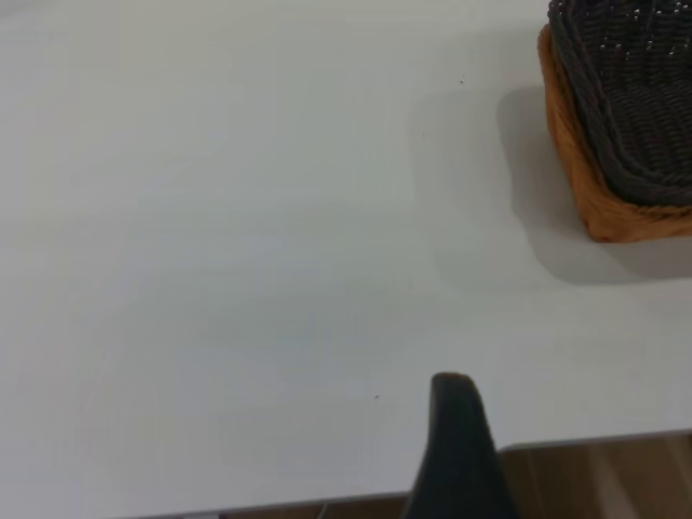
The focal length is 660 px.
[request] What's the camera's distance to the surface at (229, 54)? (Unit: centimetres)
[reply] 61.3 cm
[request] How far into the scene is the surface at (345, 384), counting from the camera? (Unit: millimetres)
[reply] 474 mm
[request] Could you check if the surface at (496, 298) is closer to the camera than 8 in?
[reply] no
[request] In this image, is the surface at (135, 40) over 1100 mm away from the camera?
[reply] no
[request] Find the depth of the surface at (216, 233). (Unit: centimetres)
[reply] 52.6 cm
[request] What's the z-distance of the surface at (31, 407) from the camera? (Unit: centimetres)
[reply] 45.4 cm
